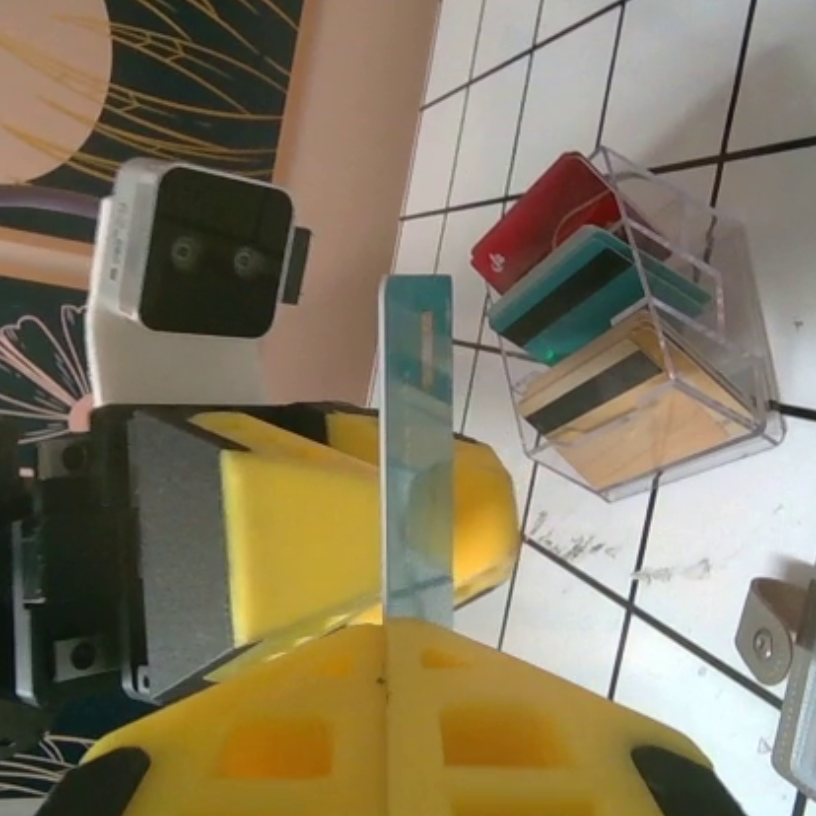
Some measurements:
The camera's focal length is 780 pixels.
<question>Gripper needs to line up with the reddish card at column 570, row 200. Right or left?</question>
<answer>right</answer>
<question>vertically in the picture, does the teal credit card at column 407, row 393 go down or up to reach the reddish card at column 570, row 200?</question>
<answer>up</answer>
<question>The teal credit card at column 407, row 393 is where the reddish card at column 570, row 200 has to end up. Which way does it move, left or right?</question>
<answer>left</answer>
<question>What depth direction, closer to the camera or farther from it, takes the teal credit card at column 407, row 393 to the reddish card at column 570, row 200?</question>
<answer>farther</answer>
